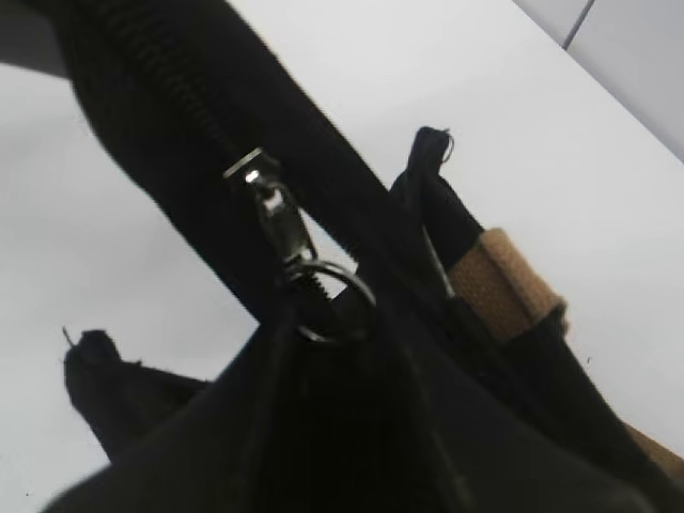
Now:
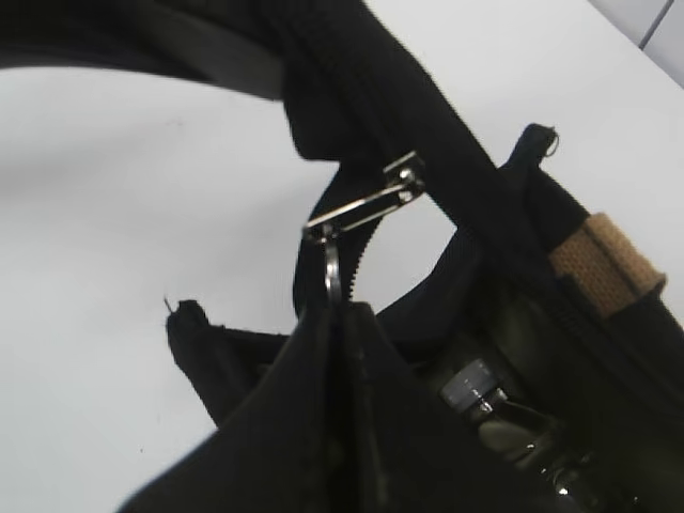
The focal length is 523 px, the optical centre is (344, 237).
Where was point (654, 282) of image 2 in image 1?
[548, 308]
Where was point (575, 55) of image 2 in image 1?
[500, 53]
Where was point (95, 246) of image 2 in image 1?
out of view
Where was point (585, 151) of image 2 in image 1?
[508, 151]
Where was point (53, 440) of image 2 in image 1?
out of view
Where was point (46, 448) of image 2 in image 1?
out of view
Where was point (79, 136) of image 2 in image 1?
out of view
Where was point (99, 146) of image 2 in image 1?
out of view
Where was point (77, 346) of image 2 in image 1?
out of view
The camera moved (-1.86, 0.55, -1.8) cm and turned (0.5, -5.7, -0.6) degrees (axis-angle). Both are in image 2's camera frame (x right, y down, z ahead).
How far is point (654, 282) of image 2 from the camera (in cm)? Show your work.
Same point in image 1: (548, 308)
Lens distortion: small
Corrected for the turn = (548, 308) rotated by (-0.5, 5.7, 0.6) degrees = (610, 319)
Parallax in x = 610 - 654 = -44 px
Pixels from centre = 610 - 344 = 266 px
Depth = (focal length * move right - pixels from centre * move ahead) / parallax = (523 * (-1.86) - 266 * (-1.8)) / (-44) = (-972.78 - (-478.8)) / (-44) = -493.98 / (-44) = 11.2 cm
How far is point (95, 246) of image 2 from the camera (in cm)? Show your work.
Same point in image 1: out of view, so can't triangulate
Depth: about 37.0 cm
